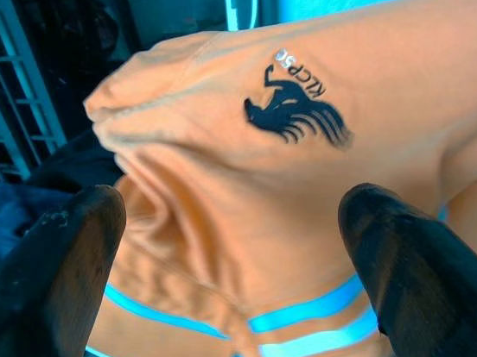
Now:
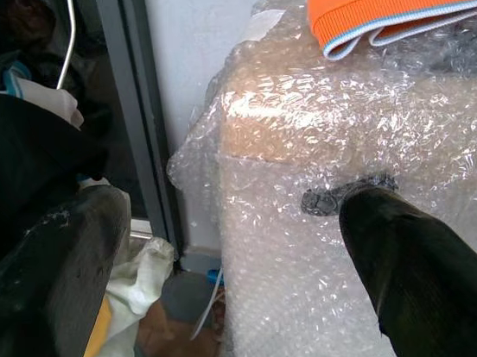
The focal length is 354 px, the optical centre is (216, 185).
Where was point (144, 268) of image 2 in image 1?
hidden
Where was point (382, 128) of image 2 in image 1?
out of view
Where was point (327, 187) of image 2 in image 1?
out of view
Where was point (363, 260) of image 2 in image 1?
on the gripper
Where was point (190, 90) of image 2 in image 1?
hidden
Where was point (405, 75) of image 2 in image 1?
out of view
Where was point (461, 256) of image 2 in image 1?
on the gripper
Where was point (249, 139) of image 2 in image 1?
out of view
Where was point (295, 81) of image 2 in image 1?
out of view
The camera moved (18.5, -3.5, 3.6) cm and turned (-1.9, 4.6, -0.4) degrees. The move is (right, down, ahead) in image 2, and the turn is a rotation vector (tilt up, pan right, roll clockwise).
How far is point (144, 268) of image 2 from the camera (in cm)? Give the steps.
Same point in image 1: hidden, so can't triangulate
Depth by eye ≈ 32.6 cm
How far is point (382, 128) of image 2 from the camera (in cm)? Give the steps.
Same point in image 1: out of view, so can't triangulate
Depth by eye ≈ 18.8 cm
